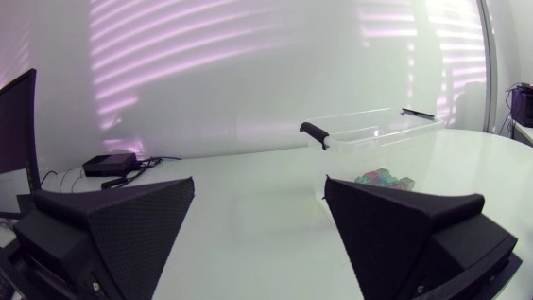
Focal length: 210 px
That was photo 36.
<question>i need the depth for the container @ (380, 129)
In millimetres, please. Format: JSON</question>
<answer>{"answer_mm": 492}</answer>
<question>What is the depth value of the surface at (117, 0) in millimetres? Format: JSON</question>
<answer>{"answer_mm": 578}</answer>
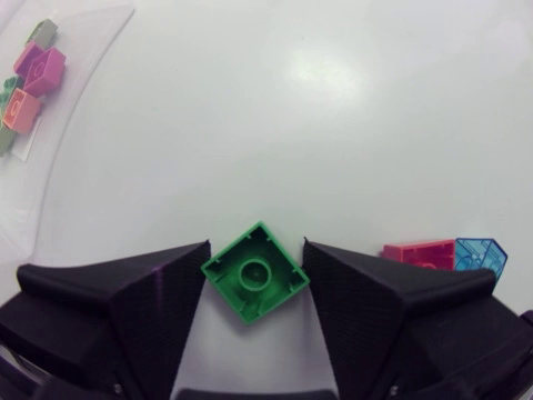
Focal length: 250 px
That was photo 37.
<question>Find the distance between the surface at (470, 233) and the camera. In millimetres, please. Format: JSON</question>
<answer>{"answer_mm": 112}</answer>
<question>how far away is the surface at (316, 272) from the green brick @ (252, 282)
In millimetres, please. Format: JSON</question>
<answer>{"answer_mm": 27}</answer>
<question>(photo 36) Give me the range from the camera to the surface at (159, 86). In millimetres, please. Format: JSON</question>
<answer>{"answer_mm": 725}</answer>
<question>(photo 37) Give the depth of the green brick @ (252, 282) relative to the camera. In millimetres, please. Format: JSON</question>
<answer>{"answer_mm": 101}</answer>
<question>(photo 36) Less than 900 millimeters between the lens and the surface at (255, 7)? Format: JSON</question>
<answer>{"answer": true}</answer>
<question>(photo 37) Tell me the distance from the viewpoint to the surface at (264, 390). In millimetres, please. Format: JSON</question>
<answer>{"answer_mm": 110}</answer>
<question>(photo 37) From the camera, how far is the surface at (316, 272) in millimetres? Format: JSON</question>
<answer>{"answer_mm": 92}</answer>
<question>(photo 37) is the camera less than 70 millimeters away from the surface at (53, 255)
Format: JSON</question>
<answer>{"answer": false}</answer>
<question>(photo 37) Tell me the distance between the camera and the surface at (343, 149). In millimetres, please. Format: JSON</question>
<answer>{"answer_mm": 121}</answer>
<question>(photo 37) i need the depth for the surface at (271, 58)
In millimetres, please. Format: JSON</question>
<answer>{"answer_mm": 129}</answer>
